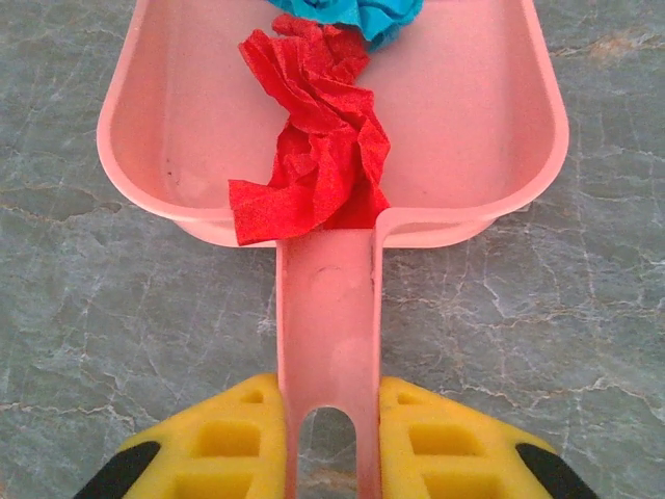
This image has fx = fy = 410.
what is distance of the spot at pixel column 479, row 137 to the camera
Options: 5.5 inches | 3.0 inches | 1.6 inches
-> 5.5 inches
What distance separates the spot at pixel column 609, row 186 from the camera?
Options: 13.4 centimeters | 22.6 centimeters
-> 13.4 centimeters
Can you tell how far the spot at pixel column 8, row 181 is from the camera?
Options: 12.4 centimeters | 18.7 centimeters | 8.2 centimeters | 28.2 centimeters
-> 18.7 centimeters
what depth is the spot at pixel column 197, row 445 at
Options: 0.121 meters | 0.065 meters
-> 0.065 meters
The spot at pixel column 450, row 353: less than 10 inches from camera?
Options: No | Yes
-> Yes
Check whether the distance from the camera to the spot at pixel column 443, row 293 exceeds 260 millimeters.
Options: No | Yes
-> No
